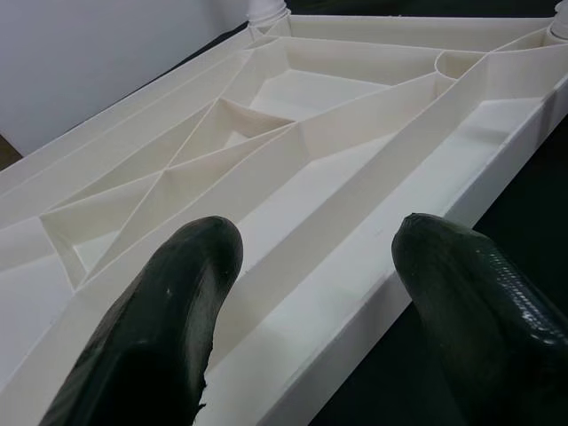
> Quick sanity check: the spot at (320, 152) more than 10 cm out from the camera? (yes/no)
yes
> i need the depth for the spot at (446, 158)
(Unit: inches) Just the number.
7.2
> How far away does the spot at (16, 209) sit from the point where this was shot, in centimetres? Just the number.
25.4
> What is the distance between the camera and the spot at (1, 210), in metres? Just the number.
0.248
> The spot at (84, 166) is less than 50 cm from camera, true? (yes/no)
yes
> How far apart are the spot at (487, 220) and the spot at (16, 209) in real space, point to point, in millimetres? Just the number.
295
